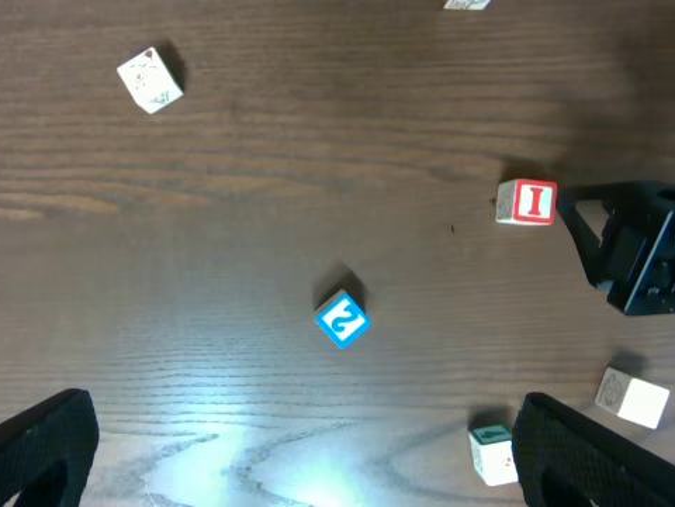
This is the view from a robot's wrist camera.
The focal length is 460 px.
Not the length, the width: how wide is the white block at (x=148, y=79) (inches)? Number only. 1.2
